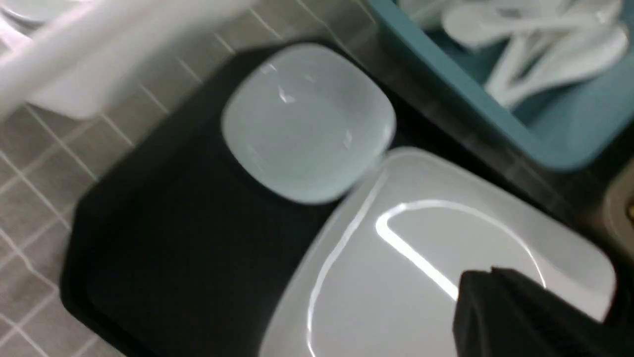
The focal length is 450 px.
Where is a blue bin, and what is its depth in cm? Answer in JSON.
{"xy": [566, 123], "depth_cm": 37.6}
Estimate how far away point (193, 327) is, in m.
0.355
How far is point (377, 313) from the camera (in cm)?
37.0
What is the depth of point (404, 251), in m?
0.379
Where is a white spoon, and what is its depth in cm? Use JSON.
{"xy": [591, 50], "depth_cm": 40.8}
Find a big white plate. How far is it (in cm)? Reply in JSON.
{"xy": [428, 224], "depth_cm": 38.5}
